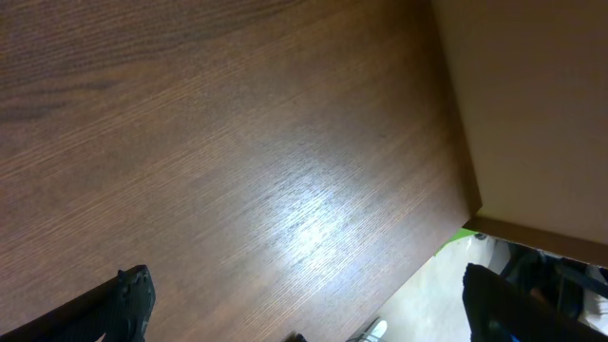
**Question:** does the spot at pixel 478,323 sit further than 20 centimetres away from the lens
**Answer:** no

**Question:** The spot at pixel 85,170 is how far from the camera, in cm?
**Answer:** approximately 23.8 centimetres

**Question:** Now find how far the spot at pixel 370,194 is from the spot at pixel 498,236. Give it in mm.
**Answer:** approximately 239 millimetres

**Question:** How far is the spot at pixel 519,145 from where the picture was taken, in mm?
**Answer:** approximately 400 millimetres

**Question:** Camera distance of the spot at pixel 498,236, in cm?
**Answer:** approximately 46.2 centimetres

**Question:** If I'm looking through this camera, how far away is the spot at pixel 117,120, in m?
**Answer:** approximately 0.244 metres

